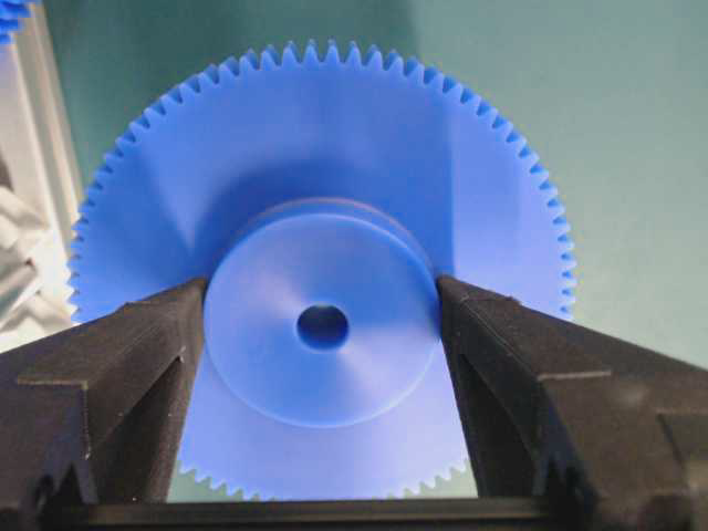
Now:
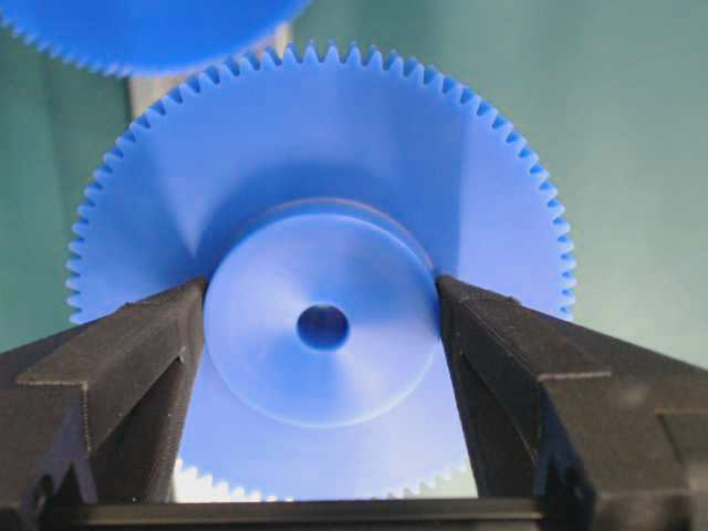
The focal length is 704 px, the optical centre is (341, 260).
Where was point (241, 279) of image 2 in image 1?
moved
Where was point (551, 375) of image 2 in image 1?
on the gripper
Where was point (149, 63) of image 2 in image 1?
out of view
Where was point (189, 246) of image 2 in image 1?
moved
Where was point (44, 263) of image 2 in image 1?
out of view
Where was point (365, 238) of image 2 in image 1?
moved
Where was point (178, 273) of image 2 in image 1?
moved
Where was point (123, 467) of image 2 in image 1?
on the gripper
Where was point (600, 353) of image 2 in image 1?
on the gripper
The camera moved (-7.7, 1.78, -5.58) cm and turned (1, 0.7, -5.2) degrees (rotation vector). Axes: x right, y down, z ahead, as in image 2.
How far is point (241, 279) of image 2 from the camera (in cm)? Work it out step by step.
In image 1: it moved, so can't triangulate
Depth by eye ≈ 15.0 cm
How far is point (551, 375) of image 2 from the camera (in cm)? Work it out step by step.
In image 1: it moves with the camera, so can't triangulate
Depth by eye ≈ 9.9 cm
